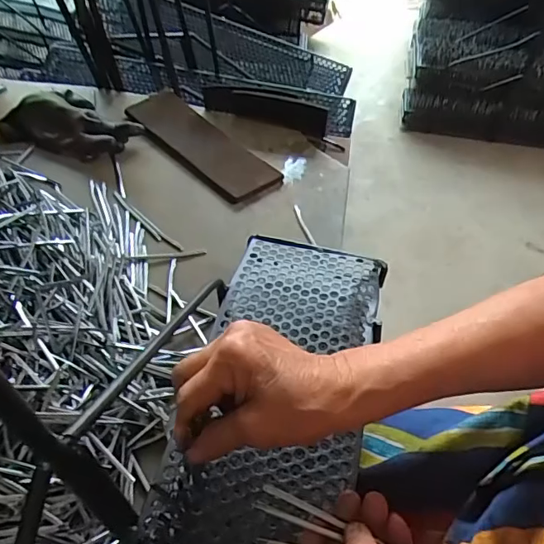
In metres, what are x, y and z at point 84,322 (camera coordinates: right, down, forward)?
(-0.194, 0.053, 0.510)

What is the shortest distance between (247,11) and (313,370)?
1.287 meters

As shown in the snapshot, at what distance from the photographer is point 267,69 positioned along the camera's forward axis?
110.4 centimetres

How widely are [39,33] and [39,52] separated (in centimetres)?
5.3

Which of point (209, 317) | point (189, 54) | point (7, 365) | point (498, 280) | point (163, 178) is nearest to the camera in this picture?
point (7, 365)

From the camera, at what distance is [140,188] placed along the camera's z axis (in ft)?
2.178

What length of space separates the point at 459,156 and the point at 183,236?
1.259 m

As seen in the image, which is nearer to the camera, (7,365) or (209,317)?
(7,365)

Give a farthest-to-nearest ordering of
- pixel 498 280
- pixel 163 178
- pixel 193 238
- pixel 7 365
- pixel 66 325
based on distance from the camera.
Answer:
pixel 498 280 > pixel 163 178 > pixel 193 238 > pixel 66 325 > pixel 7 365

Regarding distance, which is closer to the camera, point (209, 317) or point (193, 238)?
point (209, 317)

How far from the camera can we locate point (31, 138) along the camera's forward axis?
0.697m

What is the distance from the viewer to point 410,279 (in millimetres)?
1211

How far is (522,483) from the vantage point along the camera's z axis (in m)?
0.356

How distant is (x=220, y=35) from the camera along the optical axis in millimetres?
1077

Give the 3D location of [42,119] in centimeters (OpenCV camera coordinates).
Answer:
(-32.4, -21.6, 69.6)

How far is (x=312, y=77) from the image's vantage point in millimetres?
1063

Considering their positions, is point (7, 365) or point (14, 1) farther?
point (14, 1)

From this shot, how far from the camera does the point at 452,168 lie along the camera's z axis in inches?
61.44

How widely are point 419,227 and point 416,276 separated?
21.1 cm

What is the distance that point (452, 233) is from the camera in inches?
54.55

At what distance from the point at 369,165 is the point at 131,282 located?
108.8cm

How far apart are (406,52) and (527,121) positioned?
0.644 metres

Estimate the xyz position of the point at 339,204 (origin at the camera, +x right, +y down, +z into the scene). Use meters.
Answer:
(0.091, -0.091, 0.663)
